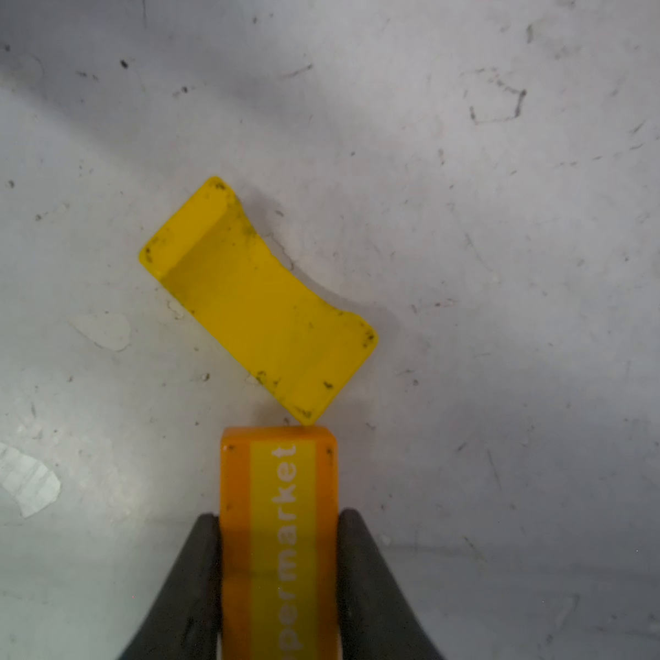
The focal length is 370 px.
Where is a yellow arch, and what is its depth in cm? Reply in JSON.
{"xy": [256, 303], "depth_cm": 10.6}
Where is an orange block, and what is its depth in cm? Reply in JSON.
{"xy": [278, 515], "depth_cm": 8.6}
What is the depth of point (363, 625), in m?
0.07
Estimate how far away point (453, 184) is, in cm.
13.1
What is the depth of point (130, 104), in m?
0.12
